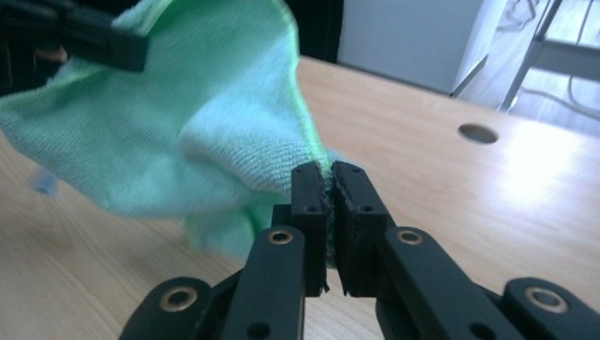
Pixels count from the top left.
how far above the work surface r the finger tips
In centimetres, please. 15.5
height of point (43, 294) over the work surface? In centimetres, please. 0.0
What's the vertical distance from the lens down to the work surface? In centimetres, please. 23.2
